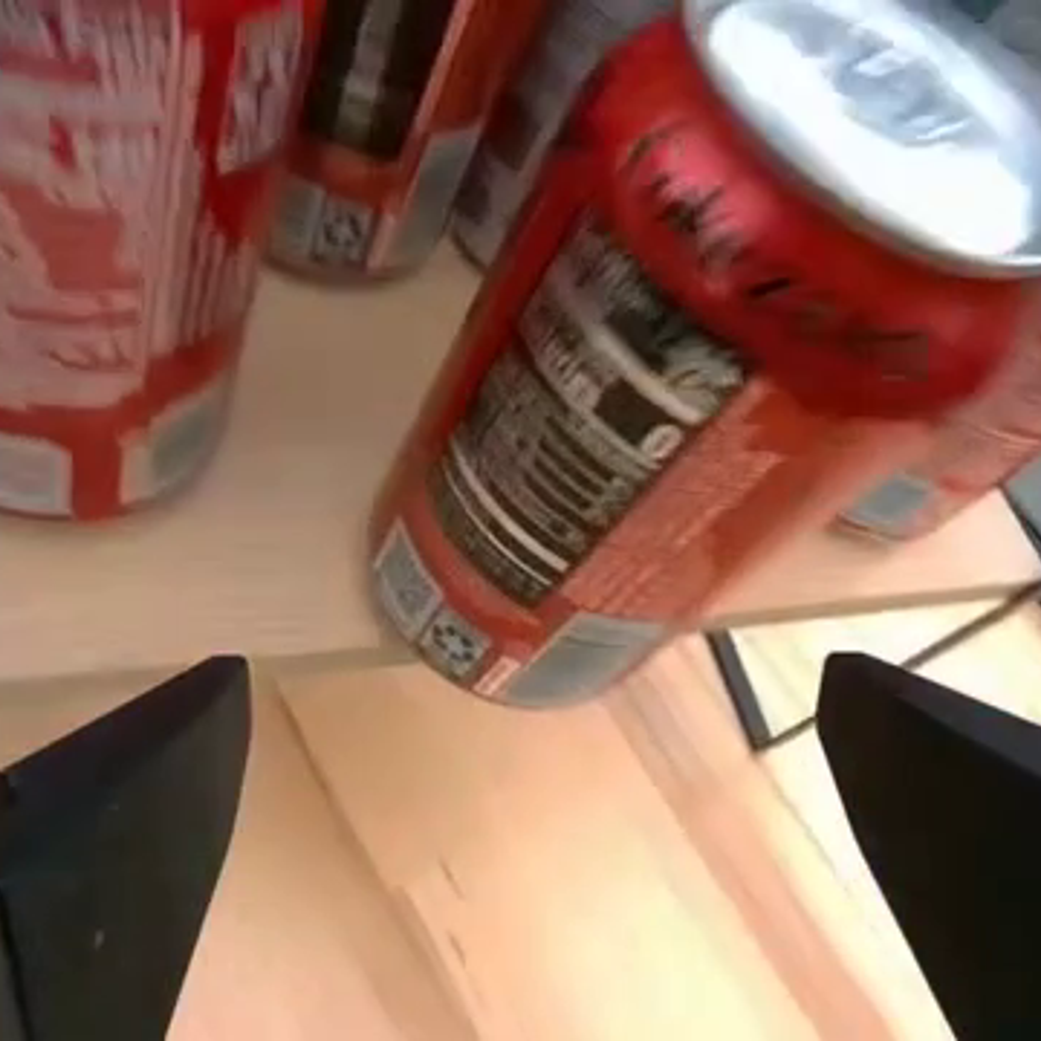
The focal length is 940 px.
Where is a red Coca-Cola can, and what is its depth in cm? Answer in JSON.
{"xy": [808, 206], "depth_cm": 10.5}
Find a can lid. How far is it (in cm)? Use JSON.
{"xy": [892, 105], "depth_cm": 11.3}
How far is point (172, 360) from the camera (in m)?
0.144
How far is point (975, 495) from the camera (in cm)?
23.3
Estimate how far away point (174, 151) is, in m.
0.112
